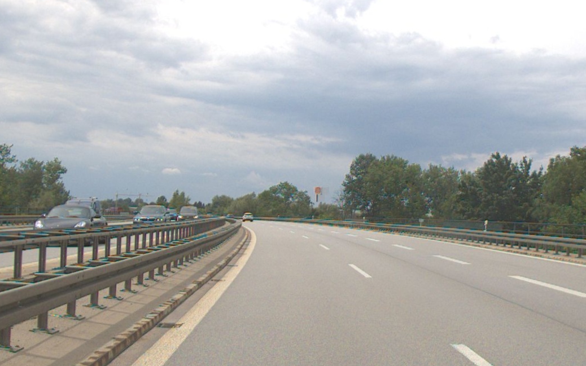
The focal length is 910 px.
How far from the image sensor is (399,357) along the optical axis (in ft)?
30.9

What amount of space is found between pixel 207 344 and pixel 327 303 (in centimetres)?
527

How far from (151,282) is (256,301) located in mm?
2606

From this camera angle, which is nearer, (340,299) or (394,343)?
(394,343)

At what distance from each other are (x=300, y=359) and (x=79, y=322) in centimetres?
302

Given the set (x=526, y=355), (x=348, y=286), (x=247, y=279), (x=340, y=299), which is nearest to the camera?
(x=526, y=355)

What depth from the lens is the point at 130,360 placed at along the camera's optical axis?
9319 millimetres

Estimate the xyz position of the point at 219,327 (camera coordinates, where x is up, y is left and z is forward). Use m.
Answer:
(-1.81, 0.96, 11.90)

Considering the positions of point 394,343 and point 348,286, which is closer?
point 394,343

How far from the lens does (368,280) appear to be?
20714mm

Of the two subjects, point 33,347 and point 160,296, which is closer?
point 33,347

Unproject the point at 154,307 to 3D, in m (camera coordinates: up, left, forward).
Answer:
(-1.73, 2.01, 13.31)

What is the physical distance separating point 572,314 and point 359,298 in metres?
4.02

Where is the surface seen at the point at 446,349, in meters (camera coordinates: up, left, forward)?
(-1.76, -1.70, 10.02)

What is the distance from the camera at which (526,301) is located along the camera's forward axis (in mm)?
15533

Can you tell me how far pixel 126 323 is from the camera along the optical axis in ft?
36.9

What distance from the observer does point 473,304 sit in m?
14.9

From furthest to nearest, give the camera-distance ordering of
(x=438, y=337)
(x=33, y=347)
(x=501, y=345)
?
(x=438, y=337) > (x=501, y=345) > (x=33, y=347)

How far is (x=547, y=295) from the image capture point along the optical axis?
660 inches

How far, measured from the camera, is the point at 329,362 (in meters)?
9.16

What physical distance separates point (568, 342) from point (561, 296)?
6.36 metres

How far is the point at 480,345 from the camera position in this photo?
33.8ft

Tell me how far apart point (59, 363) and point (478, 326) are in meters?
5.99
